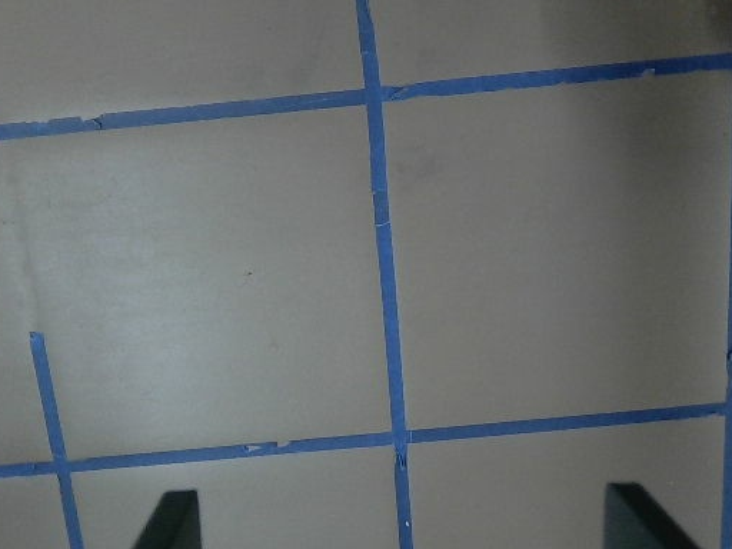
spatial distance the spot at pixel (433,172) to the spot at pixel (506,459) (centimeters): 21.6
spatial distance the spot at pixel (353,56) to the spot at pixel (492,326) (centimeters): 20.5
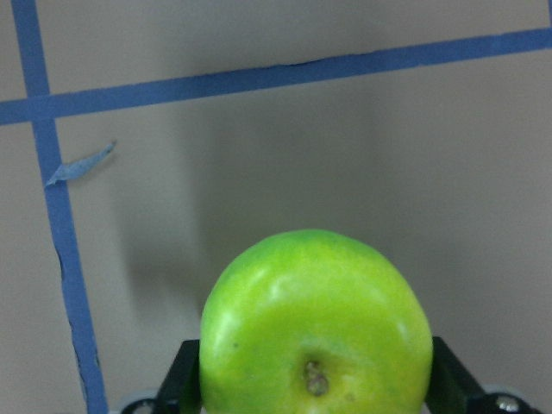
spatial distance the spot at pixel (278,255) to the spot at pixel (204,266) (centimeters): 5.7
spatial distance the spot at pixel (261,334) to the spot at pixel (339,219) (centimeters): 7.5
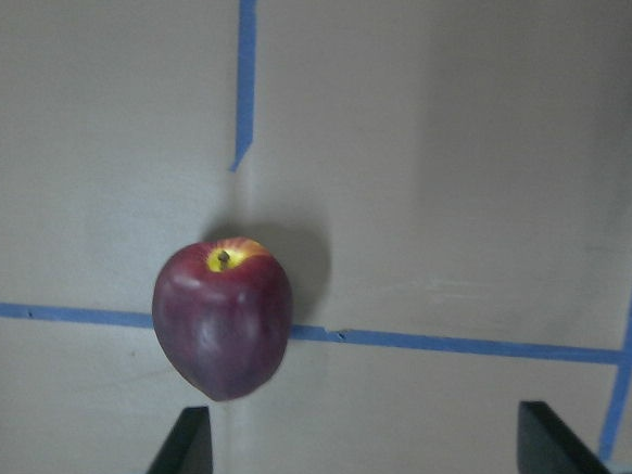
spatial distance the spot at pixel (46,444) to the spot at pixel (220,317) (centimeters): 20.0
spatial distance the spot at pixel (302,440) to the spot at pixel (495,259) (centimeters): 17.5
